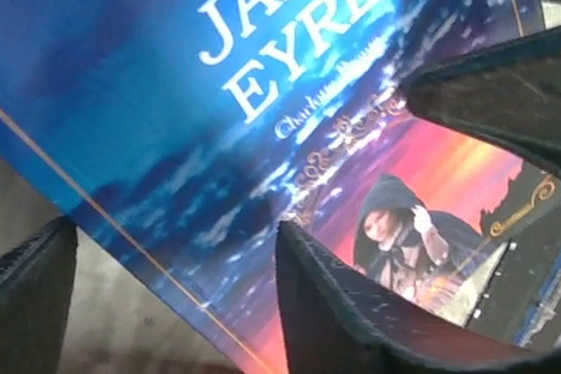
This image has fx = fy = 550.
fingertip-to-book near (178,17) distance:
6 cm
